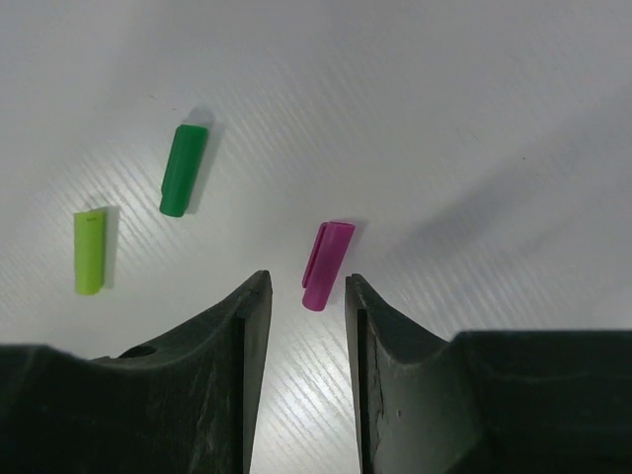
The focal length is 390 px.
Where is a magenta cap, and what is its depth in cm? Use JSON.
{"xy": [328, 252], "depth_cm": 16.7}
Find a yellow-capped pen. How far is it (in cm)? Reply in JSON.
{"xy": [89, 222], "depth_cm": 17.8}
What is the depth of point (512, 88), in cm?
15.2
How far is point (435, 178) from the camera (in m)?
0.163
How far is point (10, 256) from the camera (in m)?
0.196
